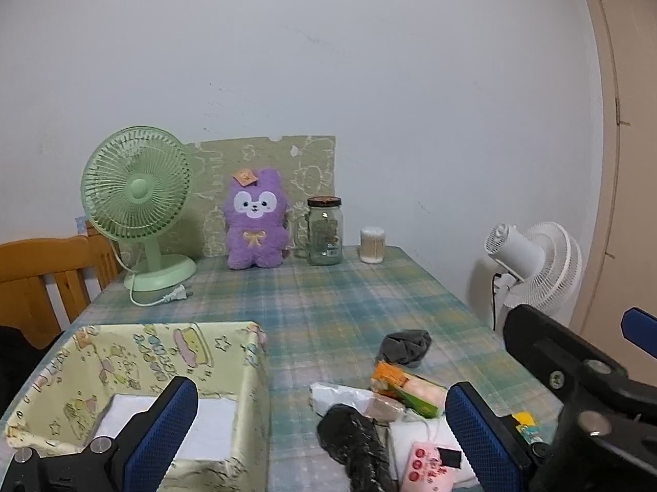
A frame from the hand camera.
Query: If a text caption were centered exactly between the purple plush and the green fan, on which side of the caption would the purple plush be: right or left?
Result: Right.
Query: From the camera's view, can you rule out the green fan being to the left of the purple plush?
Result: No.
